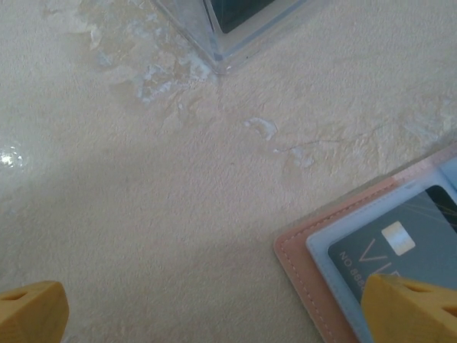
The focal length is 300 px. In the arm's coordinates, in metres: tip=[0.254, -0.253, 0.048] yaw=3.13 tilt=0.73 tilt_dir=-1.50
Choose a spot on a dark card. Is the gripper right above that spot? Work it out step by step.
Dark card: pixel (409, 243)
Where the gripper would land: (217, 284)
Gap right in the image ≈ 0.075 m
Gap up in the image ≈ 0.017 m
Image right, in the arm's axes = (cos(yaw), sin(yaw)) = (cos(3.13), sin(3.13)) = (-1.000, 0.012)
Image up, in the arm's axes = (-sin(yaw), cos(yaw)) = (-0.012, -1.000)
Move = gap right · image right + gap up · image up = 0.075 · (-1.000, 0.012) + 0.017 · (-0.012, -1.000) = (-0.075, -0.016) m
Goal = tip + move = (0.254, -0.253) + (-0.075, -0.016) = (0.179, -0.269) m
Length of the move = √((-0.075)² + (-0.016)²) = 0.077 m
Lined up (within 0.02 m)? 0.077 ≥ 0.02, so no
